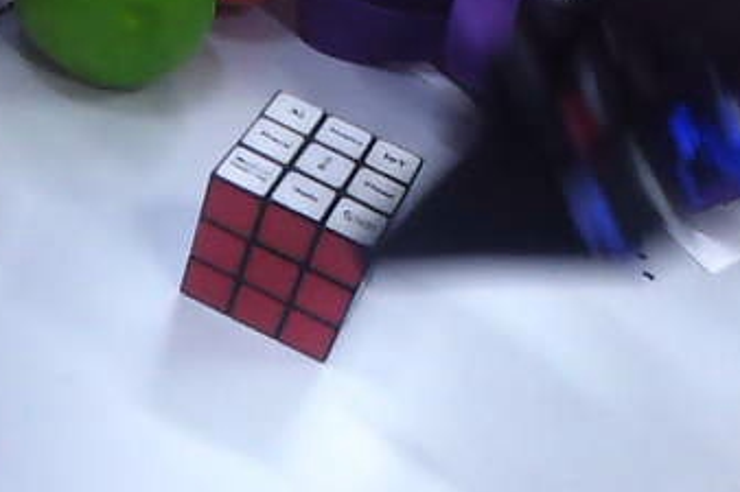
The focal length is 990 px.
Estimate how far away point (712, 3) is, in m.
0.207
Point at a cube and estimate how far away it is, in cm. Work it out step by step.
Location: (305, 191)
Edge pixels: (241, 322), (342, 118)
Apparent span = sqrt((342 - 241)^2 + (322 - 118)^2) = 228 px
Physical span: about 7.6 cm
Depth = focal length * physical span / apparent span = 990 * 7.6 / 228 = 33.0 cm
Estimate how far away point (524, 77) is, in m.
0.224
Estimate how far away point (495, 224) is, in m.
0.253
